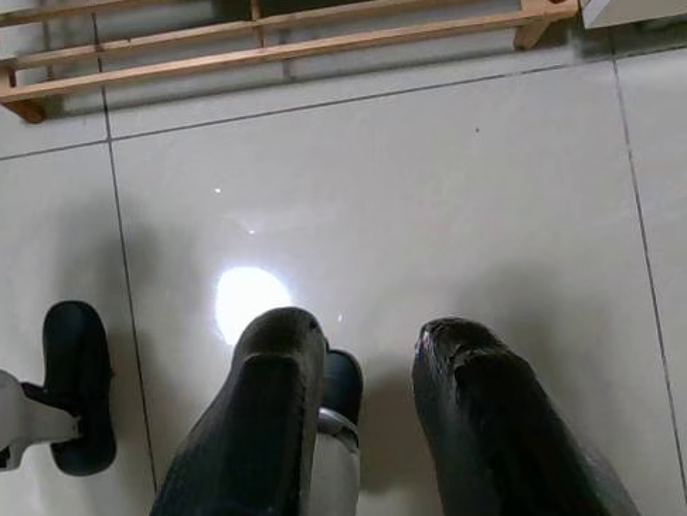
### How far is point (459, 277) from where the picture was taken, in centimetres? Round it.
about 65cm

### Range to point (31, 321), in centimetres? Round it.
about 66cm

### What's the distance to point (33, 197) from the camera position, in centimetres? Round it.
about 67cm

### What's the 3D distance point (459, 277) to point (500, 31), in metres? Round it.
about 0.28m

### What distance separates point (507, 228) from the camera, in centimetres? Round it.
about 65cm

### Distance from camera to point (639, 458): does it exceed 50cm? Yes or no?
yes

